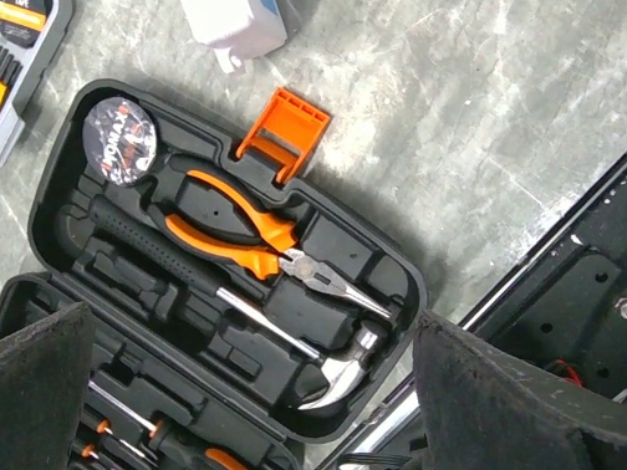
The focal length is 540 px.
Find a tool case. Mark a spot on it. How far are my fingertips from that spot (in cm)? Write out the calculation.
Where the fingertips would meet: pixel (252, 317), depth ~ 14.9 cm
Tool case: pixel (189, 363), depth ~ 35.9 cm
Ahead = object depth - fingertip depth = 35.9 - 14.9 = 21.0 cm
Right of the fingertips ~ -5.1 cm
Down from the fingertips ~ 5.5 cm
Distance = sqrt(ahead**2 + right**2 + down**2) = sqrt(21.0**2 + (-5.1)**2 + 5.5**2) = 22.3 cm
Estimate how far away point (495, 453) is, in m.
0.092
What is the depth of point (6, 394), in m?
0.099
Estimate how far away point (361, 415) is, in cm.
36.2
